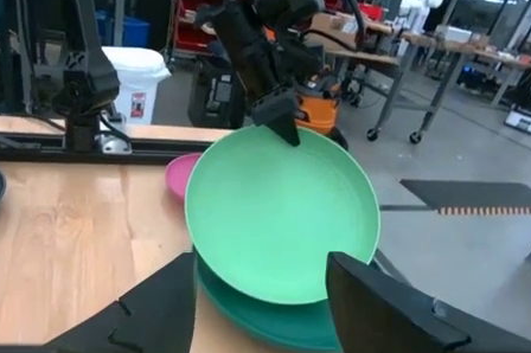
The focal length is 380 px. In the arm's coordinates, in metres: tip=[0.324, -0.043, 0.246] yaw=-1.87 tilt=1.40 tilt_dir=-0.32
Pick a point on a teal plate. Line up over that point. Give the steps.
Teal plate: at (294, 327)
Going straight down, the gripper lands: below the image
Offset right in the image ≈ 0.109 m
Offset up in the image ≈ 0.207 m
Image right, in the arm's axes = (cos(yaw), sin(yaw)) = (cos(-1.87), sin(-1.87)) = (-0.295, -0.956)
Image up, in the arm's axes = (-sin(yaw), cos(yaw)) = (0.956, -0.295)
Move = offset right * image right + offset up * image up = 0.109 * (-0.295, -0.956) + 0.207 * (0.956, -0.295) = (0.166, -0.165) m
Target = tip + move = (0.324, -0.043) + (0.166, -0.165) = (0.490, -0.208) m
Length of the move = sqrt(0.166^2 + (-0.165)^2) = 0.234 m
Lined up to begin with (within 0.02 m)? 0.234 >= 0.02, so no
